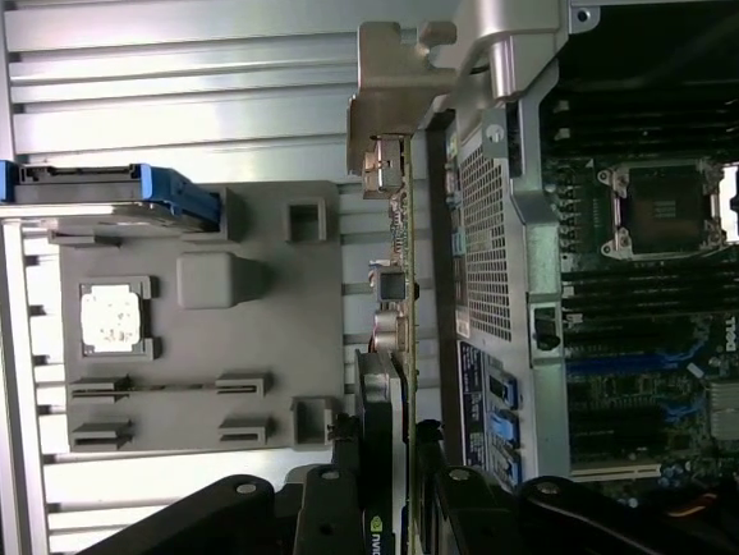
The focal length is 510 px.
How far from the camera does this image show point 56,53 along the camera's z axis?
1.290 feet

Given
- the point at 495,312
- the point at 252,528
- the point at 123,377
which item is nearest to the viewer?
the point at 252,528

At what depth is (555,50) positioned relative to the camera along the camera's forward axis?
238 millimetres

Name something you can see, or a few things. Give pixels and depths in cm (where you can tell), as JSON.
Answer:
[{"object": "holder plate", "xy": [193, 411], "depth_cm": 38.7}, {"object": "case", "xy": [486, 230], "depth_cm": 29.6}, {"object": "gpu", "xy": [399, 307]}]

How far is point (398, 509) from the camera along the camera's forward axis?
0.445ft

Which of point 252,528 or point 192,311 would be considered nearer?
point 252,528

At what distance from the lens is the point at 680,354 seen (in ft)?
1.276

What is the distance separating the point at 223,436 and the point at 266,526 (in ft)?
0.988

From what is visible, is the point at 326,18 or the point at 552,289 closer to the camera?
the point at 552,289

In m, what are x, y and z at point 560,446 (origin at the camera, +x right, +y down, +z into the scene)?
(0.090, 0.080, 0.236)

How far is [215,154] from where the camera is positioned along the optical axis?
396 millimetres

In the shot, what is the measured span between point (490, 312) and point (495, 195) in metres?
0.069

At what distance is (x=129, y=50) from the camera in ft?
1.294

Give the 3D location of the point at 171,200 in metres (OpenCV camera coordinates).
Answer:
(-0.099, -0.039, 0.250)

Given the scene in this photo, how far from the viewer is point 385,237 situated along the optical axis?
15.79 inches

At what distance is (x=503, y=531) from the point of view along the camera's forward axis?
84mm

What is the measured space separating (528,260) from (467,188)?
112 mm

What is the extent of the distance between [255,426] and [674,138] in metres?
0.386
